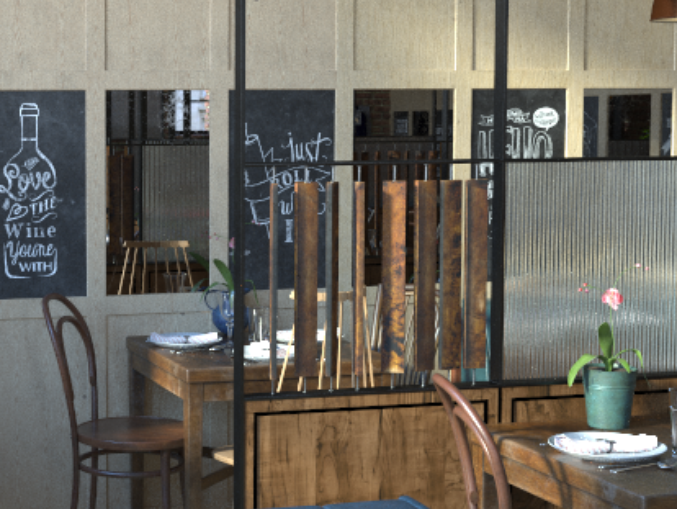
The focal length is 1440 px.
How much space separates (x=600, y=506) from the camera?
135 inches

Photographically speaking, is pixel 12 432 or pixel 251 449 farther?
pixel 12 432

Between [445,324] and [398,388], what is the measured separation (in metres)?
0.21

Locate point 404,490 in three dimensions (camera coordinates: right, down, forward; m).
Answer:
(0.17, 0.62, 3.90)

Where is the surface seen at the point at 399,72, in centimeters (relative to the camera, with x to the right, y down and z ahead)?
(23, -71, 573)

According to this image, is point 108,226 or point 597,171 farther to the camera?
point 108,226

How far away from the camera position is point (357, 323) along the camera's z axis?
380cm

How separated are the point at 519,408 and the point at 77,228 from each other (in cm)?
197

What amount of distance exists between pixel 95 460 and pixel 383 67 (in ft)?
6.16

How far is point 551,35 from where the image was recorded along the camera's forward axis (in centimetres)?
598

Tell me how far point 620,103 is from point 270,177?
1526 mm

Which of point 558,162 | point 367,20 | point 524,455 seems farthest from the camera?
point 367,20

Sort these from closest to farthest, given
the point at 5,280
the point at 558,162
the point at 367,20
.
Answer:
the point at 558,162 < the point at 5,280 < the point at 367,20

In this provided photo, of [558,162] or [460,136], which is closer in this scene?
[558,162]

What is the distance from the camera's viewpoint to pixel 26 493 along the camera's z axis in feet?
17.3

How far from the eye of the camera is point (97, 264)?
5305mm

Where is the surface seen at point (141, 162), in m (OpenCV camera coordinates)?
(-0.73, -0.34, 5.35)

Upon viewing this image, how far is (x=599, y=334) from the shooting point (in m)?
3.91

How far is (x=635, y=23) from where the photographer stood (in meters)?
6.13

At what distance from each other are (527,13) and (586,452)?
2.72 m

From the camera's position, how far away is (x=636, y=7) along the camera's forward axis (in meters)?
6.12

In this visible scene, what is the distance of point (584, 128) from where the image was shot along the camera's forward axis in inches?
239

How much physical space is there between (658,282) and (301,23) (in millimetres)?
1946
